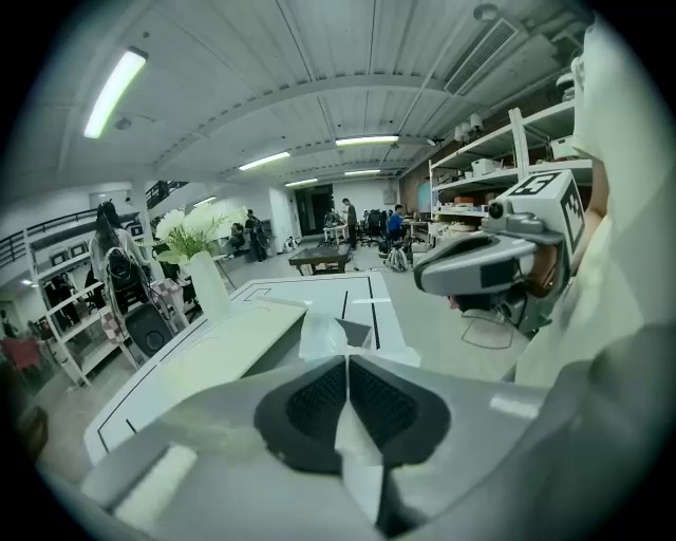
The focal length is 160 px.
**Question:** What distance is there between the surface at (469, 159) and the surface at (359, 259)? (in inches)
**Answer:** It's about 106.4 inches.

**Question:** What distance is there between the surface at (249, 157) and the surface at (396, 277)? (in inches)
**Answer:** It's about 159.6 inches.

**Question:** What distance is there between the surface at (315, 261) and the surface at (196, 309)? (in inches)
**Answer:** It's about 76.0 inches.

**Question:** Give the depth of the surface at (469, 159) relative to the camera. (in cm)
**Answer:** I'd estimate 151.1 centimetres.

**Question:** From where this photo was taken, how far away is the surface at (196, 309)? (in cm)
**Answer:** Estimated at 181.3 centimetres.

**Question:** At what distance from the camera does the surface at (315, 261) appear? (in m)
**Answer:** About 1.618 metres from the camera.

